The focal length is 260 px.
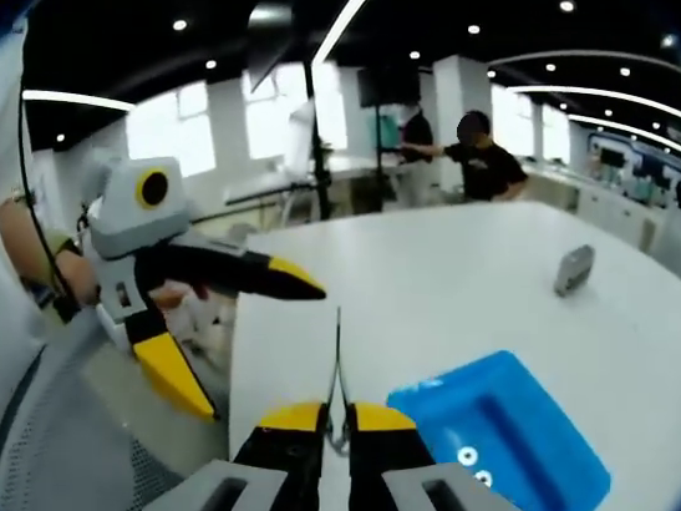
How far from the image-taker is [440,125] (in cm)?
351.4

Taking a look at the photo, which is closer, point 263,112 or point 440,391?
point 440,391

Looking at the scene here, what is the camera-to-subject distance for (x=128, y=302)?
0.355ft

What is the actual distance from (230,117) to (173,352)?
408.9 cm

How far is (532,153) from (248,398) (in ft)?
20.115

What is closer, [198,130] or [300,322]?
[300,322]

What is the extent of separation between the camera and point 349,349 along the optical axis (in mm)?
287

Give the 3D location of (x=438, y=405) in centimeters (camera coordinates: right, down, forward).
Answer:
(8.4, 12.4, 18.4)

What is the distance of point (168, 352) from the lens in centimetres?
9.4

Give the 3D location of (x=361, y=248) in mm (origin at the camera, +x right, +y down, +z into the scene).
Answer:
(44, -14, 547)

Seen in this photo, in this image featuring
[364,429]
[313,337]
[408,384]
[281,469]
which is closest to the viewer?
[281,469]

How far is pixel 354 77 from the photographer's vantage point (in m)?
3.462

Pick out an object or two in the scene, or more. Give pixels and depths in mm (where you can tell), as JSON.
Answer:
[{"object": "white tabletop", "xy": [456, 292], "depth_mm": 372}, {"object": "tweezers", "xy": [338, 353]}, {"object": "blue container", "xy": [518, 446], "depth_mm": 138}]

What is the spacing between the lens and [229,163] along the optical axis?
351.5 cm

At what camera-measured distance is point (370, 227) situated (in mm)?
664

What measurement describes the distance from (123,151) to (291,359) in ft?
15.091

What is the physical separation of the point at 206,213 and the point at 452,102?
4025 mm

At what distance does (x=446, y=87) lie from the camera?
306.0 centimetres
